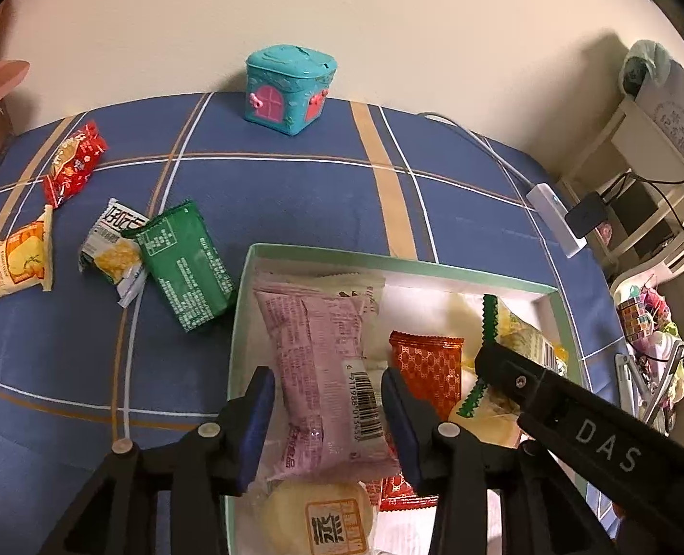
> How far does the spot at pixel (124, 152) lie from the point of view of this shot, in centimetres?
Its depth is about 23.1 centimetres.
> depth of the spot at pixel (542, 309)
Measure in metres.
It's about 0.260 metres away.
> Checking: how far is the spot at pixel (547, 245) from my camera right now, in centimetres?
33.2 centimetres or so.
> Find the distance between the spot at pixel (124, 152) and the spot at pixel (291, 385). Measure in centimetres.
Looks like 29.7 centimetres.
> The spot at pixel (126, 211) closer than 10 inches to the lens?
yes
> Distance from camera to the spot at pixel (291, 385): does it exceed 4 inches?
yes
